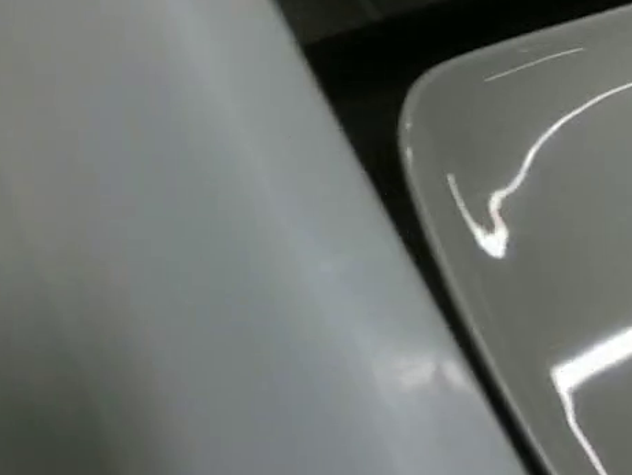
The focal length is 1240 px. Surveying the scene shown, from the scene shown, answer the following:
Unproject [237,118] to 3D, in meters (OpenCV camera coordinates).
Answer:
(-0.014, -0.022, 0.232)

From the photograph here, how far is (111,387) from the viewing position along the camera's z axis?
0.322 metres

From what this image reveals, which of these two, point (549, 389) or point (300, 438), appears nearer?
point (300, 438)

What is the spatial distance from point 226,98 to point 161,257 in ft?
0.164

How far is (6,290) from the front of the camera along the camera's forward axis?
35.3 centimetres

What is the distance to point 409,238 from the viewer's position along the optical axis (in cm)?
38.9

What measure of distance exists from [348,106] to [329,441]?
0.685 feet

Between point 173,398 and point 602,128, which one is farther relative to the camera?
point 602,128

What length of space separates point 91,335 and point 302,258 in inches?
4.77

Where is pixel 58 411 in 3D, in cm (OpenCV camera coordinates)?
(-6.8, 4.6, 33.8)

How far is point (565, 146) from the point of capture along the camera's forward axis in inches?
16.57

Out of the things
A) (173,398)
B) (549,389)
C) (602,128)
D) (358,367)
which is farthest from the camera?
(602,128)

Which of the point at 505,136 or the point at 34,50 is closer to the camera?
the point at 34,50

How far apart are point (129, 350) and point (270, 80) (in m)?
0.094

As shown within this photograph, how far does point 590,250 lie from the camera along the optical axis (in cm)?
40.0

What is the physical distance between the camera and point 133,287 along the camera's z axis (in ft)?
0.952

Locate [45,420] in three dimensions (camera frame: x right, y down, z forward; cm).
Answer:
(-7.1, 4.9, 33.6)

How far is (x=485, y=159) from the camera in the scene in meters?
0.411

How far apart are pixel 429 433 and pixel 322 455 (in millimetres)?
26

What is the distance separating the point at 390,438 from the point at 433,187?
0.633 ft

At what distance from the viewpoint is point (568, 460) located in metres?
0.356

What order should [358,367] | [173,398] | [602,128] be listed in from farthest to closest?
[602,128]
[173,398]
[358,367]

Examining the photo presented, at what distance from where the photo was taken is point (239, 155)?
229mm
